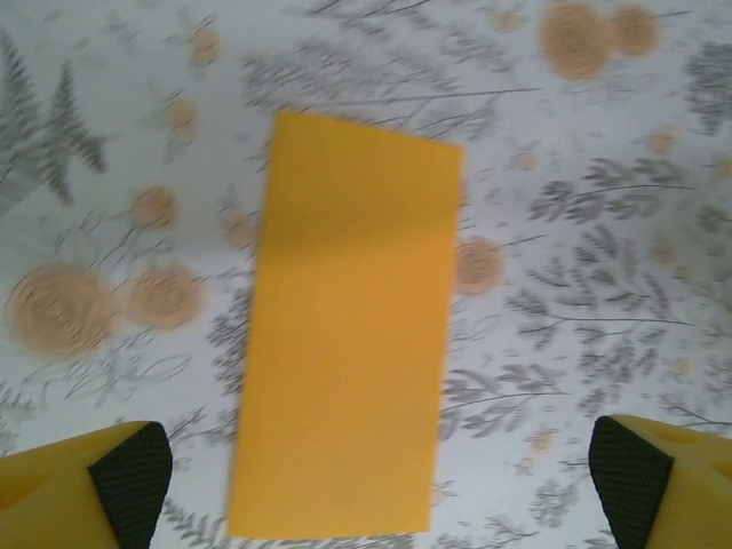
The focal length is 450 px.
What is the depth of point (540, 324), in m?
0.235
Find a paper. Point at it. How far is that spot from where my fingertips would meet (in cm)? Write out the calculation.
Where the fingertips would meet: pixel (378, 438), depth: about 9.4 cm
Paper: pixel (336, 445), depth: about 20.8 cm
Forward = object depth - fingertip depth = 20.8 - 9.4 = 11.4 cm
Right of the fingertips: about -1.7 cm
Down from the fingertips: about 4.5 cm
Total distance = sqrt(forward^2 + right^2 + down^2) = sqrt(11.4^2 + (-1.7)^2 + 4.5^2) = 12.4 cm
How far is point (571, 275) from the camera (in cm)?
24.1
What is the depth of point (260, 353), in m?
0.202
